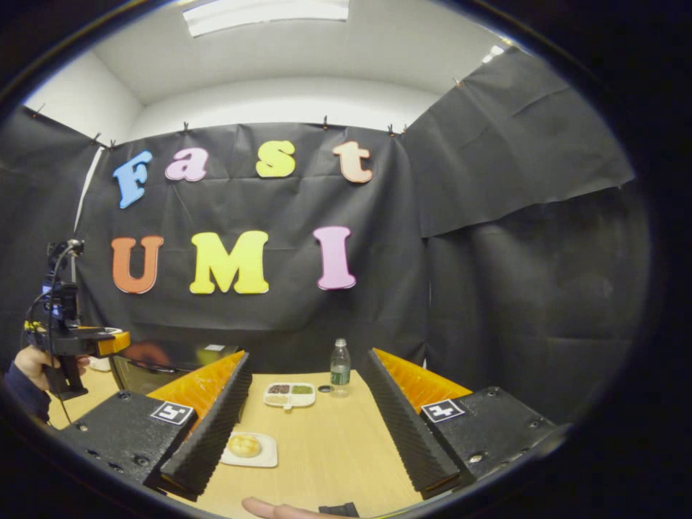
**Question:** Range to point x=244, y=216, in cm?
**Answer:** Estimated at 95.2cm.

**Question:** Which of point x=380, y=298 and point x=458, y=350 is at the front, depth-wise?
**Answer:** Point x=458, y=350 is the nearer one.

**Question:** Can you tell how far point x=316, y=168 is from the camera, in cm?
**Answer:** 106.6cm, roughly.

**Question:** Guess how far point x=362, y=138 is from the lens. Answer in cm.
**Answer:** Approximately 116.4cm.

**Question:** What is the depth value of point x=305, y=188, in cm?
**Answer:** Point x=305, y=188 sits about 104.0cm away.

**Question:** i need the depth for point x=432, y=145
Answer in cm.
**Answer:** Estimated at 98.7cm.

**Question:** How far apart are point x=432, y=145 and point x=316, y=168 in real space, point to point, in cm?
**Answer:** 62.1cm or so.

